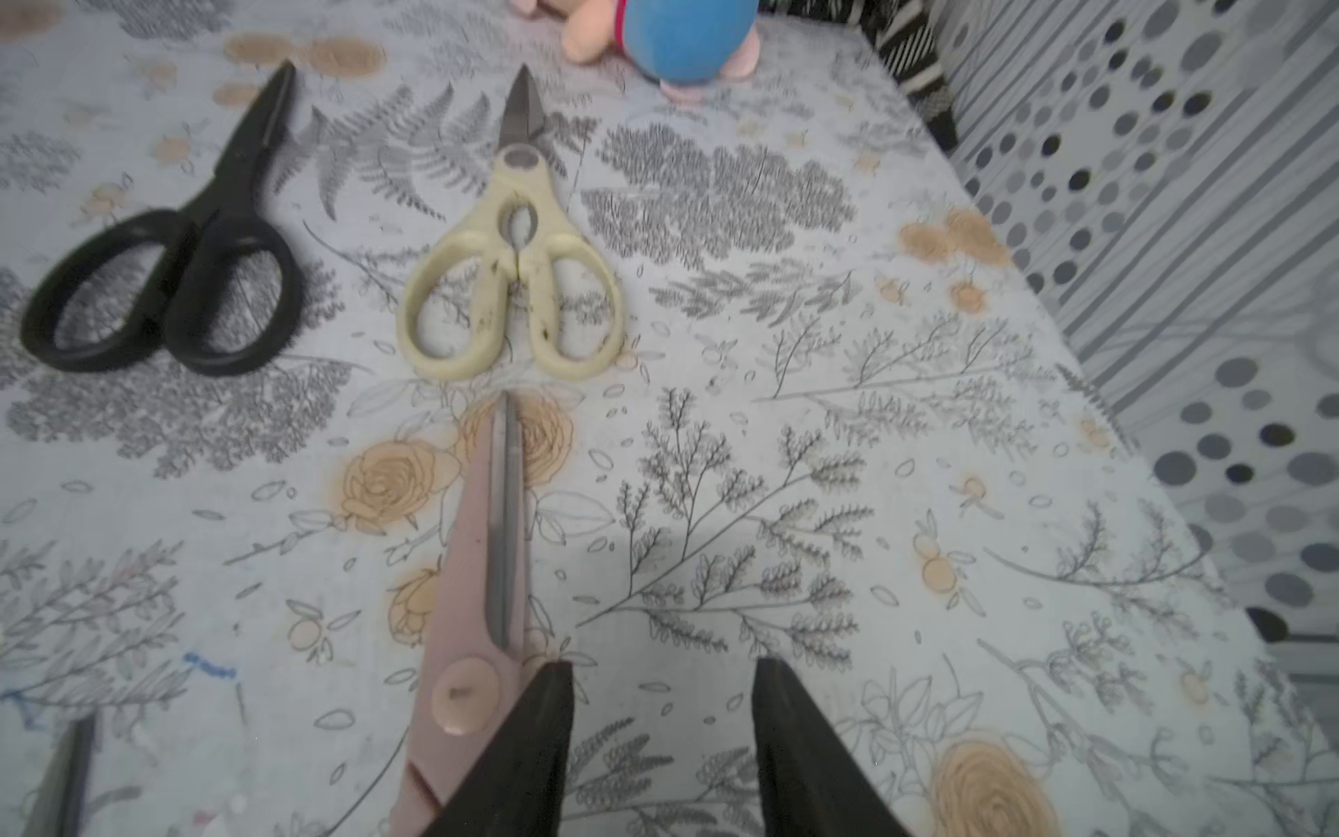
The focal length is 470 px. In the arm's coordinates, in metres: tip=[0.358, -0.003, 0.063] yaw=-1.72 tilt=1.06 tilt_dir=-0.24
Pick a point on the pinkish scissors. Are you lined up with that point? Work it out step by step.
Pinkish scissors: at (476, 669)
Spot straight below the gripper: (638, 705)
Gap right in the image ≈ -0.044 m
Gap up in the image ≈ 0.005 m
Image right, in the arm's axes = (cos(yaw), sin(yaw)) = (cos(-1.72), sin(-1.72)) = (-0.149, -0.989)
Image up, in the arm's axes = (-sin(yaw), cos(yaw)) = (0.989, -0.149)
Move = gap right × image right + gap up × image up = -0.044 × (-0.149, -0.989) + 0.005 × (0.989, -0.149) = (0.012, 0.043) m
Goal = tip + move = (0.358, -0.003) + (0.012, 0.043) = (0.370, 0.040) m
Distance to move = √(0.012² + 0.043²) = 0.045 m
Lined up (within 0.02 m)? 0.045 ≥ 0.02, so no
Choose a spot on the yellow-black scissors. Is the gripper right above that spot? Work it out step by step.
Yellow-black scissors: at (518, 187)
Spot straight below the gripper: (638, 705)
Gap right in the image ≈ -0.064 m
Gap up in the image ≈ 0.186 m
Image right, in the arm's axes = (cos(yaw), sin(yaw)) = (cos(-1.72), sin(-1.72)) = (-0.149, -0.989)
Image up, in the arm's axes = (-sin(yaw), cos(yaw)) = (0.989, -0.149)
Move = gap right × image right + gap up × image up = -0.064 × (-0.149, -0.989) + 0.186 × (0.989, -0.149) = (0.193, 0.036) m
Goal = tip + move = (0.358, -0.003) + (0.193, 0.036) = (0.551, 0.033) m
Distance to move = √(0.193² + 0.036²) = 0.196 m
Lined up (within 0.02 m)? 0.196 ≥ 0.02, so no
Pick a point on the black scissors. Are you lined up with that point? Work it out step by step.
Black scissors: at (216, 231)
Spot straight below the gripper: (638, 705)
Gap right in the image ≈ -0.168 m
Gap up in the image ≈ 0.140 m
Image right, in the arm's axes = (cos(yaw), sin(yaw)) = (cos(-1.72), sin(-1.72)) = (-0.149, -0.989)
Image up, in the arm's axes = (-sin(yaw), cos(yaw)) = (0.989, -0.149)
Move = gap right × image right + gap up × image up = -0.168 × (-0.149, -0.989) + 0.140 × (0.989, -0.149) = (0.163, 0.145) m
Goal = tip + move = (0.358, -0.003) + (0.163, 0.145) = (0.521, 0.142) m
Distance to move = √(0.163² + 0.145²) = 0.218 m
Lined up (within 0.02 m)? 0.218 ≥ 0.02, so no
